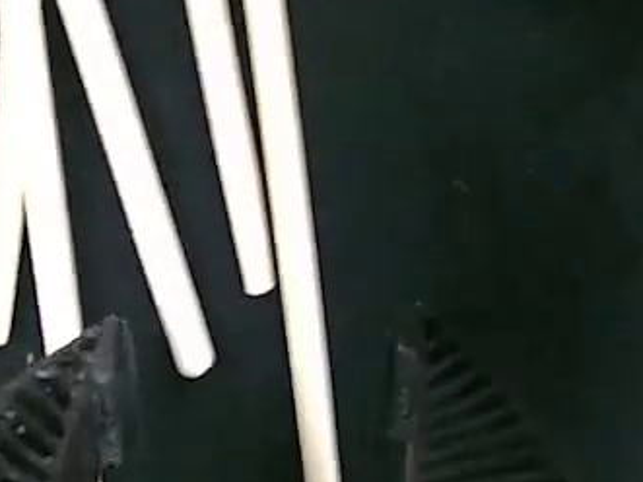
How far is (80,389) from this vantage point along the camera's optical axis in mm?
111

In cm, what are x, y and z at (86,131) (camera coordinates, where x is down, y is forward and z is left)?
(-1.7, 13.6, 3.7)

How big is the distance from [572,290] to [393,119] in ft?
0.163

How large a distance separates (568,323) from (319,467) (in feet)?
0.180

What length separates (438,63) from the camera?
0.155 m

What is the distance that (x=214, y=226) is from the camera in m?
0.147

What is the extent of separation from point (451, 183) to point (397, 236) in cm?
1.3

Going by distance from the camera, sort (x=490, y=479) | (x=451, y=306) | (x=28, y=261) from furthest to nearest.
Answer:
(x=451, y=306)
(x=28, y=261)
(x=490, y=479)

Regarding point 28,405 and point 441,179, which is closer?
point 28,405

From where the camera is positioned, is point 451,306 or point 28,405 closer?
point 28,405

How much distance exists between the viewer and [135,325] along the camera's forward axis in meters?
0.146

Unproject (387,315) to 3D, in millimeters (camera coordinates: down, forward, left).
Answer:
(13, 162, -12)

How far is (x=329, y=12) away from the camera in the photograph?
0.482 ft

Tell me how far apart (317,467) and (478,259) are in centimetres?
4.8

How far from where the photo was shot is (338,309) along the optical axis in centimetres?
15.9

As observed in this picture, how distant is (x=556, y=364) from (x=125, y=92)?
0.320 feet

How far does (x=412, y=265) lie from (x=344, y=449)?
3.6 centimetres

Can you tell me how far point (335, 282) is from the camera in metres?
0.158

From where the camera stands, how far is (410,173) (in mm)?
158

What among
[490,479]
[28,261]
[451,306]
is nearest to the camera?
[490,479]

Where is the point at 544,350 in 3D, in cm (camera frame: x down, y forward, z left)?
(2.1, 17.5, -4.2)

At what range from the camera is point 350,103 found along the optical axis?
15.1 centimetres
